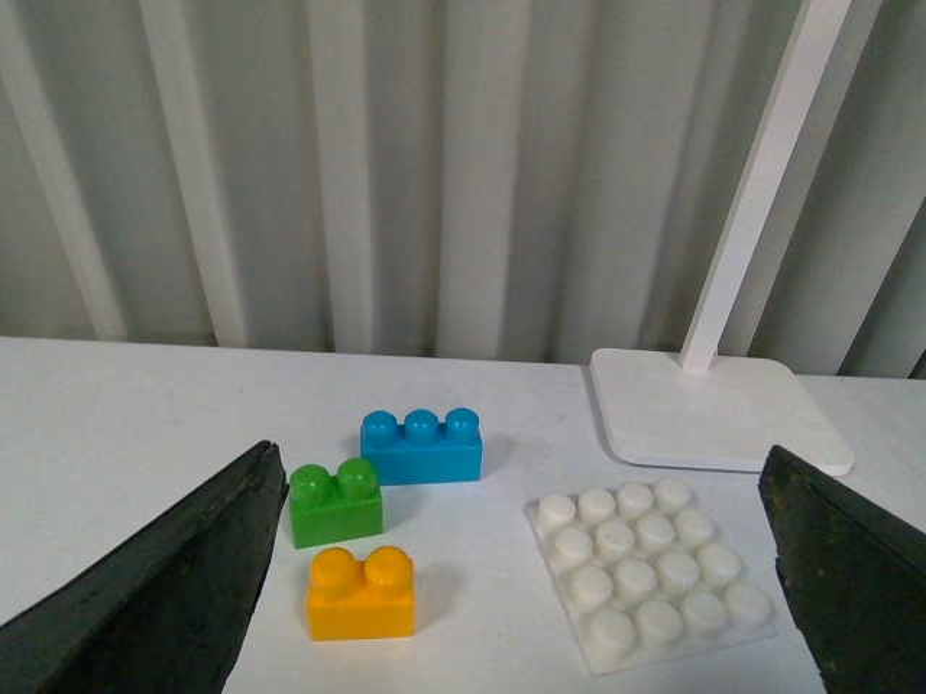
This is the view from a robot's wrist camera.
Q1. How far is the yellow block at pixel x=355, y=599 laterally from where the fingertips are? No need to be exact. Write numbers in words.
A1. seven centimetres to the left

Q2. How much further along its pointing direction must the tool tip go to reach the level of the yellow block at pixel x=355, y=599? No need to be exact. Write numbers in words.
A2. fourteen centimetres

